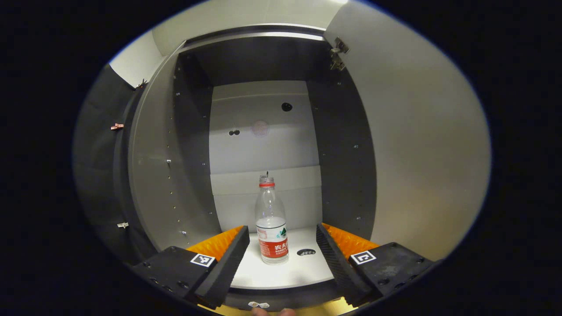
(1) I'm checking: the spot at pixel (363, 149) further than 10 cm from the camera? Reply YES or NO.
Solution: YES
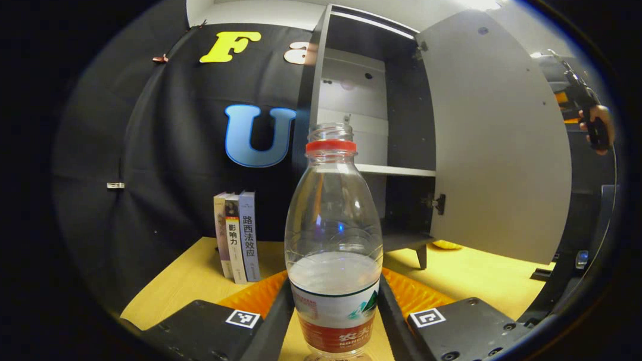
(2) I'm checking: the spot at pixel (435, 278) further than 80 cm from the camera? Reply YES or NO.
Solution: NO
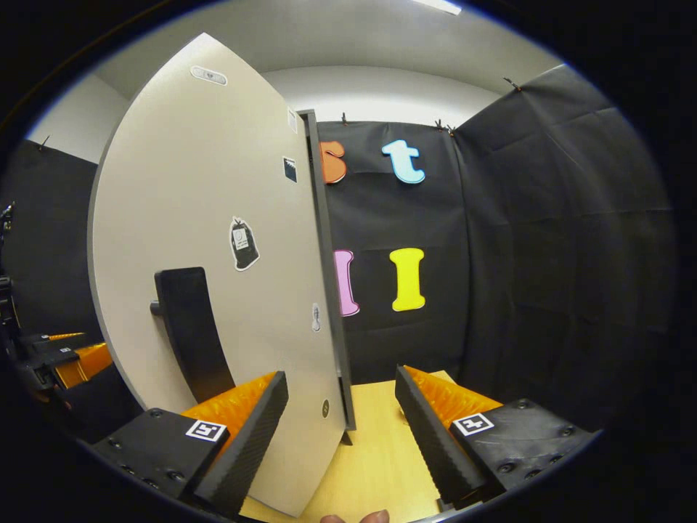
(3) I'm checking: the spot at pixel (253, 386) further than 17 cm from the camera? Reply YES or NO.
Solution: NO
